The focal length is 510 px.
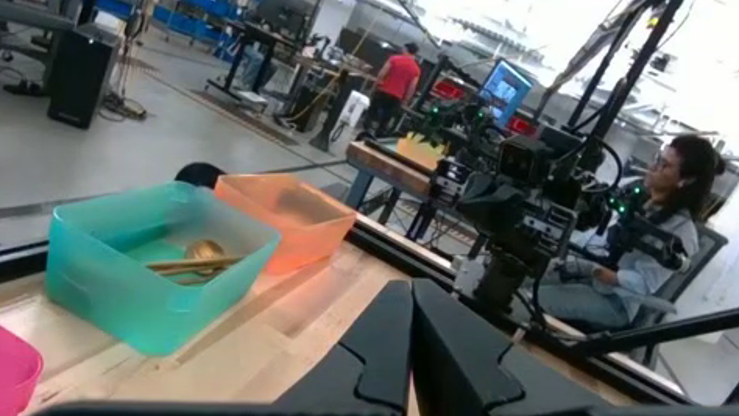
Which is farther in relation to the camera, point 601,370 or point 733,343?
point 733,343

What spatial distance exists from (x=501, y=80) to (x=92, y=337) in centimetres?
294.5

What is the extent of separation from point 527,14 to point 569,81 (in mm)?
737

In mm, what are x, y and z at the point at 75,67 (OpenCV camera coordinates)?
(-1894, -904, 3239)

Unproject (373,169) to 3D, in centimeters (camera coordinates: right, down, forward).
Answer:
(1.4, -14.3, 187.0)

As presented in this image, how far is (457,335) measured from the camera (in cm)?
7.7

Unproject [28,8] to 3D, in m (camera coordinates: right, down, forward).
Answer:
(-2.150, -1.259, 3.171)

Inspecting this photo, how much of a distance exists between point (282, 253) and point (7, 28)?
421.0 centimetres

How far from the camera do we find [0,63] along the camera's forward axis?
3658 mm

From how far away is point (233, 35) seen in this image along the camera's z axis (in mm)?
5603

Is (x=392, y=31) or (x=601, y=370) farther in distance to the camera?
(x=392, y=31)

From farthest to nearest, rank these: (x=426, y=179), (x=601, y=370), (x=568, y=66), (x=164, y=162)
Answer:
1. (x=568, y=66)
2. (x=164, y=162)
3. (x=426, y=179)
4. (x=601, y=370)

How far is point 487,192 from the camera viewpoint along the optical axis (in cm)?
58.9

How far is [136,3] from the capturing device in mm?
4372

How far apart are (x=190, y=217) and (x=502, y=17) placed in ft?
15.69

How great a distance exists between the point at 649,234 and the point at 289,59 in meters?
4.36

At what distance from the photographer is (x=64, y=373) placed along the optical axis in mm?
314

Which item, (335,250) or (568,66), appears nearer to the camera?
(335,250)

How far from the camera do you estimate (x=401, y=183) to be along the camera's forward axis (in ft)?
6.07

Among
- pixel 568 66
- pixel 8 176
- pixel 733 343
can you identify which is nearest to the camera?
pixel 8 176

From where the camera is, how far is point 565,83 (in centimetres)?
475.8

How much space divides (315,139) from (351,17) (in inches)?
51.66

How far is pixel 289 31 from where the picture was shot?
525.0 cm
